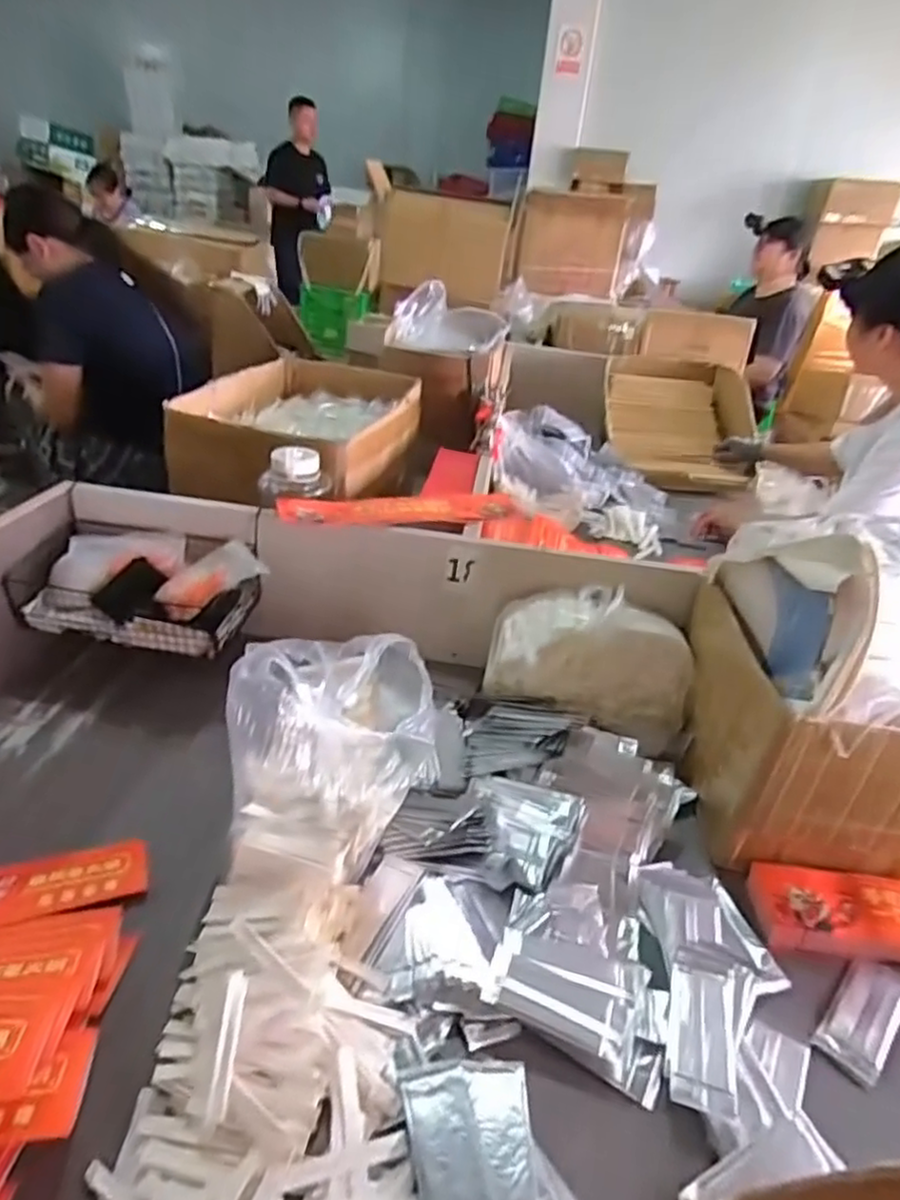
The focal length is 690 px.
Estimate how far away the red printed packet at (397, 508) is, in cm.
97.0
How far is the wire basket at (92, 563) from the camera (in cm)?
91.8
